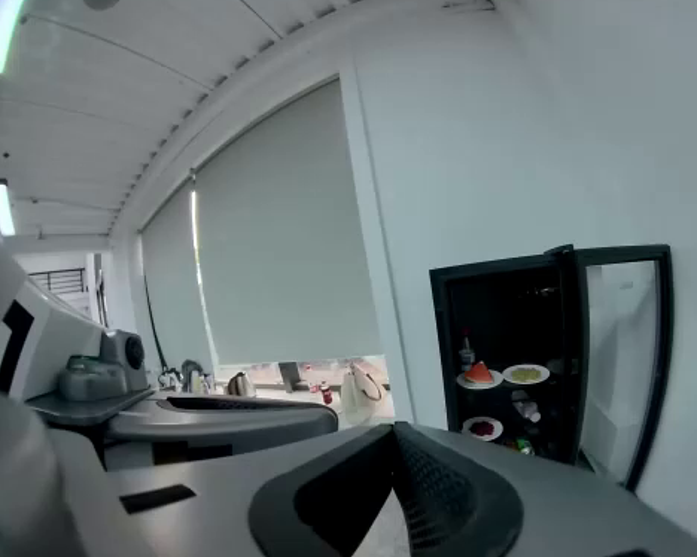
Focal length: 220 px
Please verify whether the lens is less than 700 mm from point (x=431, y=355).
No.
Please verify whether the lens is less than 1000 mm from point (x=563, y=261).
Yes.
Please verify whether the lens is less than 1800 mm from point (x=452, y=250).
Yes.
